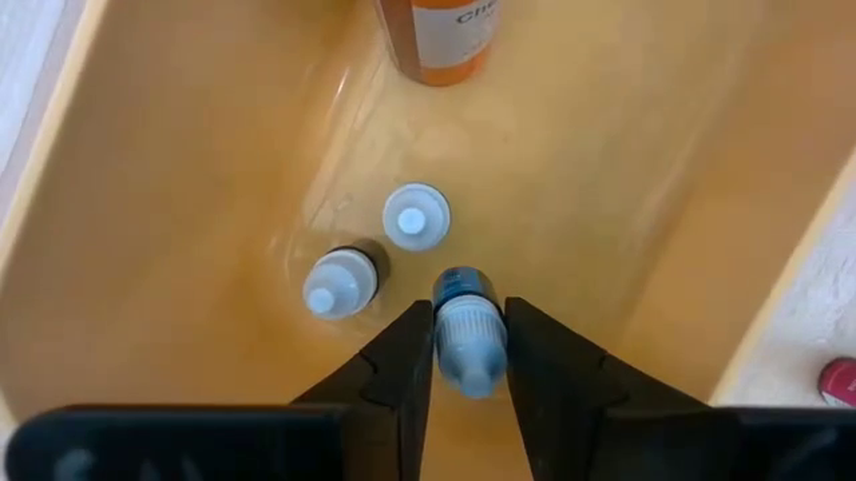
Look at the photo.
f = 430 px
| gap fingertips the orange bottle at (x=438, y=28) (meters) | 0.069 |
